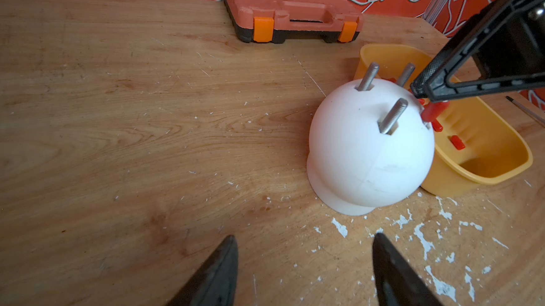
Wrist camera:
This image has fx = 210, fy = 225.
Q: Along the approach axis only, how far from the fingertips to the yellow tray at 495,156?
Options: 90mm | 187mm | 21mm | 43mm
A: 187mm
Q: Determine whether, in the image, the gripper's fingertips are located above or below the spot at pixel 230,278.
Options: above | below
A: above
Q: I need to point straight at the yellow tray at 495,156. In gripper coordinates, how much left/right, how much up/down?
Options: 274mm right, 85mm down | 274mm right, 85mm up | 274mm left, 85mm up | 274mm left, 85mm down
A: 274mm right, 85mm down
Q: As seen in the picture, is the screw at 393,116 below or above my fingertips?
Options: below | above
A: above
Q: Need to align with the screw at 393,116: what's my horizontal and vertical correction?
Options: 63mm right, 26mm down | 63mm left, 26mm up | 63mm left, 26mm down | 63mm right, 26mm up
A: 63mm right, 26mm up
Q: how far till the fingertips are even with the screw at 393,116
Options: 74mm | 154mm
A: 74mm
